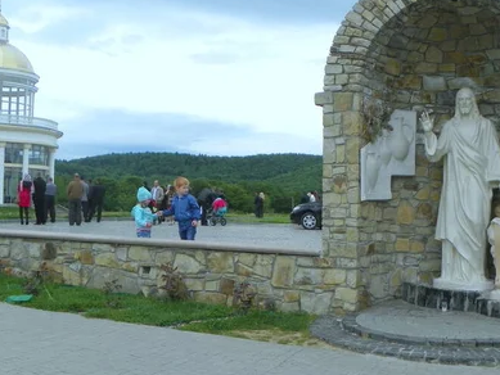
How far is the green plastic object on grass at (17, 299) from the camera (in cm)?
872.7
